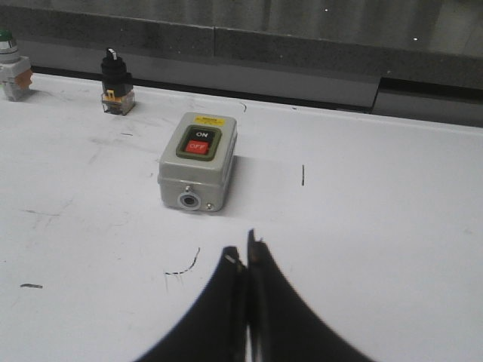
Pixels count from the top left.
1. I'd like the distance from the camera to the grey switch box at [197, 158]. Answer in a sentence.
The camera sees the grey switch box at [197, 158] at a depth of 31.6 centimetres.
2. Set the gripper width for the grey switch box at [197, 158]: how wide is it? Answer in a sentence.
Width-wise, the grey switch box at [197, 158] comes in at 6.5 centimetres.
